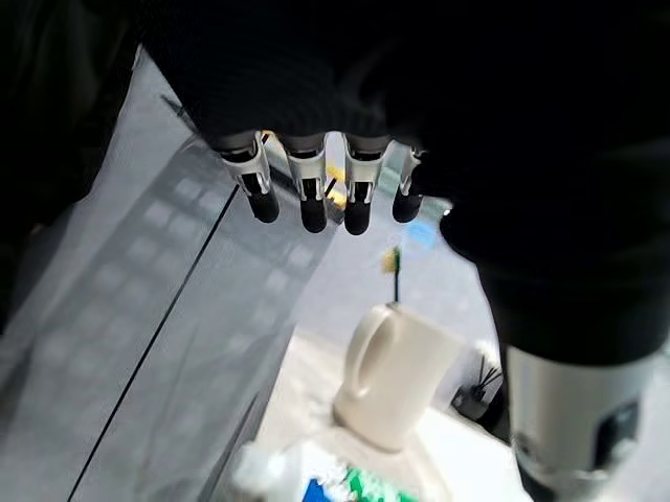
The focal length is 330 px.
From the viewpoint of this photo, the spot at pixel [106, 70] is 16.8 in away.
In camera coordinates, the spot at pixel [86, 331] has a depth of 20.2 in.
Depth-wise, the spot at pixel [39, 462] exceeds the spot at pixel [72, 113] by 3.9 in.
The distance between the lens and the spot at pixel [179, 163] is 21.1 in.
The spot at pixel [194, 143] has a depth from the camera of 21.2 in.
